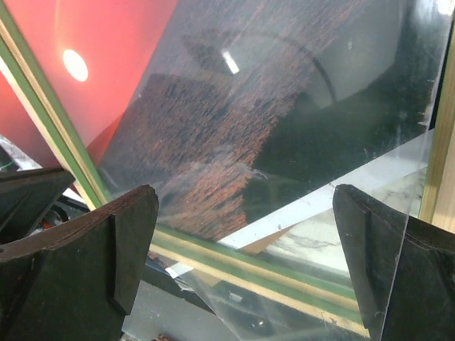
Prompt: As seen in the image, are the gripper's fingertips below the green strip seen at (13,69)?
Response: yes

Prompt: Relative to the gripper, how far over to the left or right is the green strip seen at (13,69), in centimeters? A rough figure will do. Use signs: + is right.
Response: -19

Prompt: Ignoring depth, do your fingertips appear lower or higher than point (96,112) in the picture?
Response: lower

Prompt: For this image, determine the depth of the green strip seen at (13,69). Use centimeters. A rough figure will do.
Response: 25

